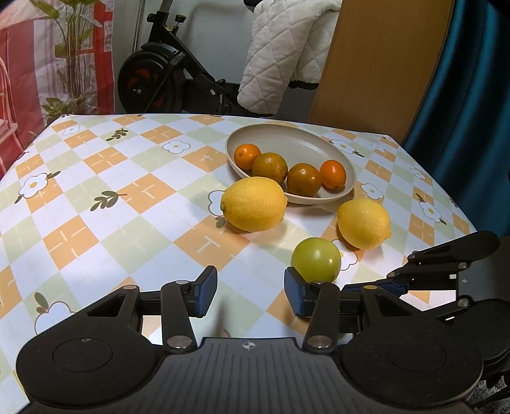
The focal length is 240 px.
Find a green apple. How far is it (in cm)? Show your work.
Location: (315, 260)
Opposite edges: (290, 258), (341, 262)
Apparent size = sqrt((341 - 290)**2 + (262 - 258)**2) = 51 px
Physical size ~ 4.5 cm
Depth = focal length * physical size / apparent size = 240 * 4.5 / 51 = 21.2 cm
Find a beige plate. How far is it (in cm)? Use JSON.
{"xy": [299, 140], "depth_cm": 40.1}
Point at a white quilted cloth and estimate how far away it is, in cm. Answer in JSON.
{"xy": [280, 57], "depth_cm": 65.9}
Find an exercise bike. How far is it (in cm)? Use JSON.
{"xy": [166, 79], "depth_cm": 100.1}
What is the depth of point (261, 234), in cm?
25.5
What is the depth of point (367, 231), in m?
0.227
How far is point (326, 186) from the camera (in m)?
0.318
